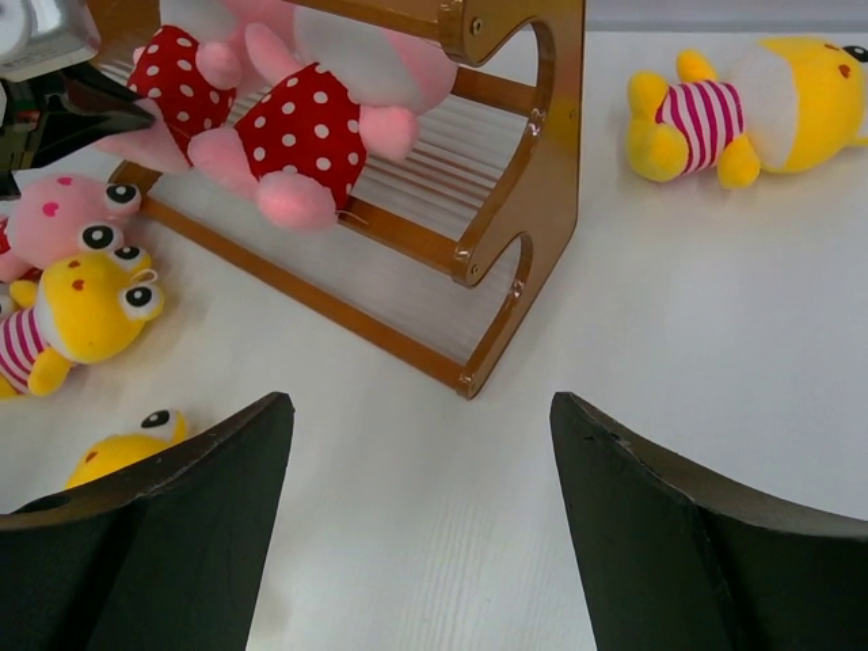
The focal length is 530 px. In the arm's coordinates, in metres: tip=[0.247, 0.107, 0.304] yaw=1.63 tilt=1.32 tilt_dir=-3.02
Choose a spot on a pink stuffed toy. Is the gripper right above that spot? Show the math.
Pink stuffed toy: pixel (345, 102)
Spot straight below the gripper: (510, 513)
Error right in the image ≈ -0.066 m
Error up in the image ≈ 0.208 m
Image right, in the arm's axes = (cos(yaw), sin(yaw)) = (cos(1.63), sin(1.63)) = (-0.059, 0.998)
Image up, in the arm's axes = (-sin(yaw), cos(yaw)) = (-0.998, -0.059)
Move = error right × image right + error up × image up = -0.066 × (-0.059, 0.998) + 0.208 × (-0.998, -0.059) = (-0.204, -0.078) m
Target = tip + move = (0.247, 0.107) + (-0.204, -0.078) = (0.043, 0.029) m
Length of the move = √((-0.204)² + (-0.078)²) = 0.218 m
Lined up (within 0.02 m)? 0.218 ≥ 0.02, so no
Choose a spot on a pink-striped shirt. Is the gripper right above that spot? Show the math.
Pink-striped shirt: pixel (703, 109)
Spot straight below the gripper: (510, 513)
Error right in the image ≈ 0.180 m
Error up in the image ≈ 0.298 m
Image right, in the arm's axes = (cos(yaw), sin(yaw)) = (cos(1.63), sin(1.63)) = (-0.059, 0.998)
Image up, in the arm's axes = (-sin(yaw), cos(yaw)) = (-0.998, -0.059)
Move = error right × image right + error up × image up = 0.180 × (-0.059, 0.998) + 0.298 × (-0.998, -0.059) = (-0.308, 0.162) m
Target = tip + move = (0.247, 0.107) + (-0.308, 0.162) = (-0.061, 0.269) m
Length of the move = √((-0.308)² + 0.162²) = 0.348 m
Lined up (within 0.02 m)? 0.348 ≥ 0.02, so no
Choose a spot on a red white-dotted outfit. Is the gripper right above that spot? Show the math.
Red white-dotted outfit: pixel (194, 107)
Spot straight below the gripper: (510, 513)
Error right in the image ≈ -0.176 m
Error up in the image ≈ 0.236 m
Image right, in the arm's axes = (cos(yaw), sin(yaw)) = (cos(1.63), sin(1.63)) = (-0.059, 0.998)
Image up, in the arm's axes = (-sin(yaw), cos(yaw)) = (-0.998, -0.059)
Move = error right × image right + error up × image up = -0.176 × (-0.059, 0.998) + 0.236 × (-0.998, -0.059) = (-0.225, -0.190) m
Target = tip + move = (0.247, 0.107) + (-0.225, -0.190) = (0.022, -0.083) m
Length of the move = √((-0.225)² + (-0.190)²) = 0.294 m
Lined up (within 0.02 m)? 0.294 ≥ 0.02, so no
